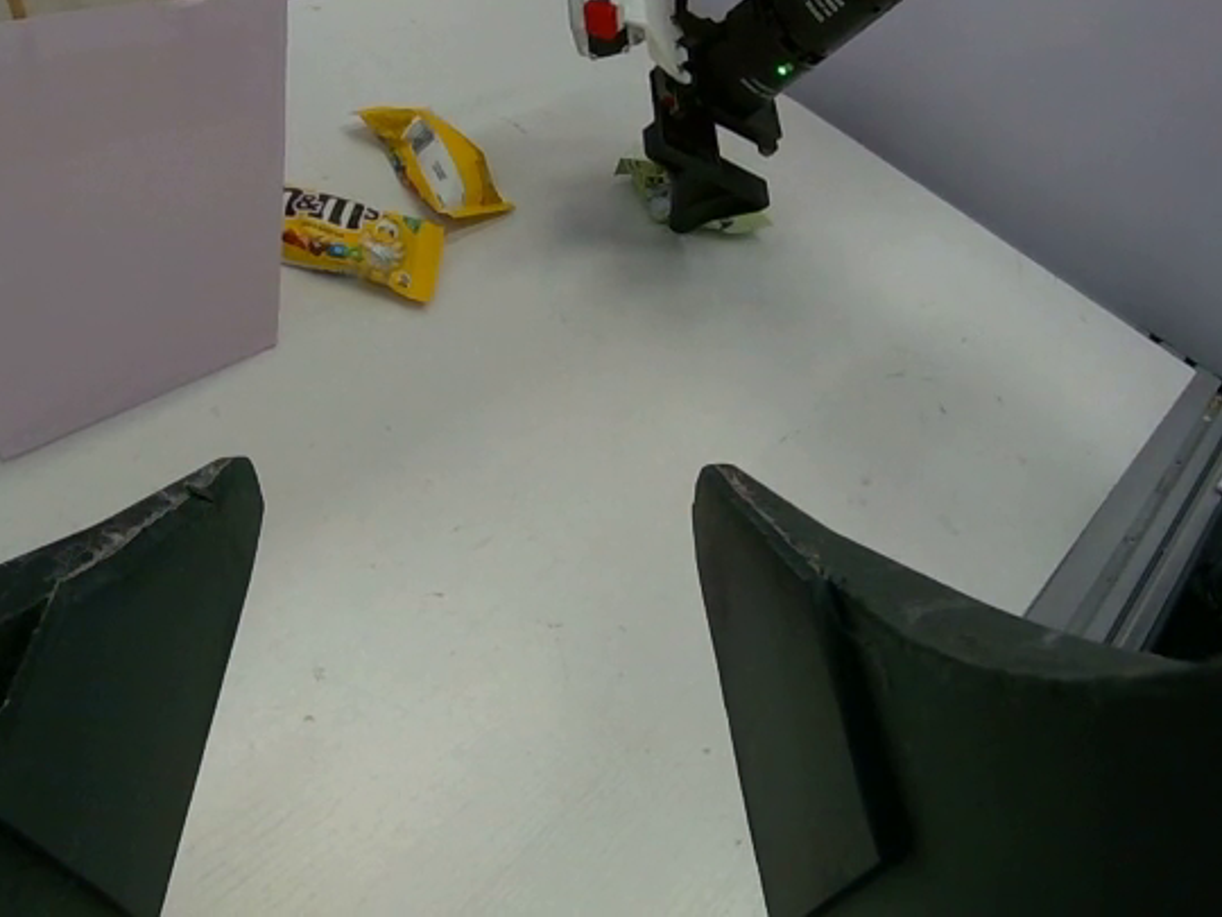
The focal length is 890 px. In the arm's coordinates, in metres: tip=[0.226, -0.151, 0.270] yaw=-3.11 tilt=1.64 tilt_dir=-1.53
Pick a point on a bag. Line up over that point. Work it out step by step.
Bag: at (55, 80)
Where the gripper would land: (350, 885)
Error right in the image ≈ -0.145 m
Error up in the image ≈ 0.203 m
Image right, in the arm's axes = (cos(yaw), sin(yaw)) = (cos(-3.11), sin(-3.11)) = (-1.000, -0.032)
Image up, in the arm's axes = (-sin(yaw), cos(yaw)) = (0.032, -1.000)
Move = error right * image right + error up * image up = -0.145 * (-1.000, -0.032) + 0.203 * (0.032, -1.000) = (0.151, -0.198) m
Goal = tip + move = (0.226, -0.151) + (0.151, -0.198) = (0.377, -0.349) m
Length of the move = sqrt(0.151^2 + (-0.198)^2) = 0.249 m
Lined up before moving (within 0.02 m)? 0.249 >= 0.02, so no
